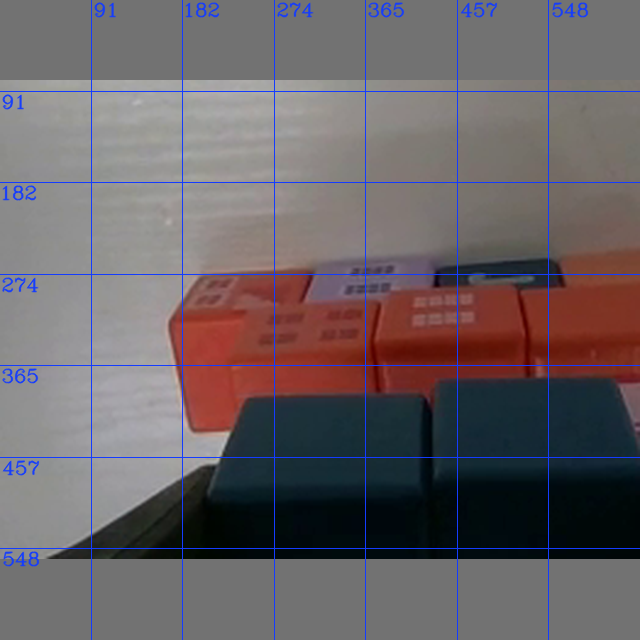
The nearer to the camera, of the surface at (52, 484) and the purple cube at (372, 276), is the purple cube at (372, 276).
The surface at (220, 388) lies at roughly 23 centimetres from the camera.
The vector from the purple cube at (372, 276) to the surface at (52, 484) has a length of 11 centimetres.
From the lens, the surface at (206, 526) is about 13 centimetres away.
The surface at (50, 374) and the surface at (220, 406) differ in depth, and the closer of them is the surface at (220, 406).
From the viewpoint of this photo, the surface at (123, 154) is 24 centimetres away.
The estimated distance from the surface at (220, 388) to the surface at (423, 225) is 6 centimetres.
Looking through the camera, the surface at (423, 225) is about 24 centimetres away.
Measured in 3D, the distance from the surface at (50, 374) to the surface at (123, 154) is 6 centimetres.
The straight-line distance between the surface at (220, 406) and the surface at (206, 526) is 10 centimetres.
